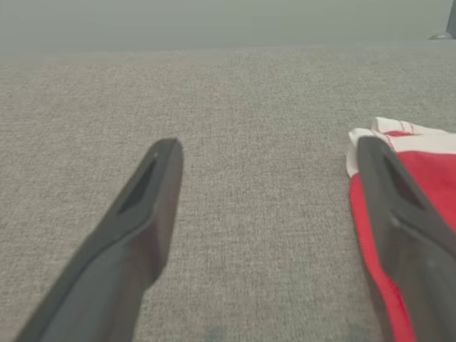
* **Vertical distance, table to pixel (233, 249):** 0 cm
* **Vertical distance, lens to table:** 14 cm
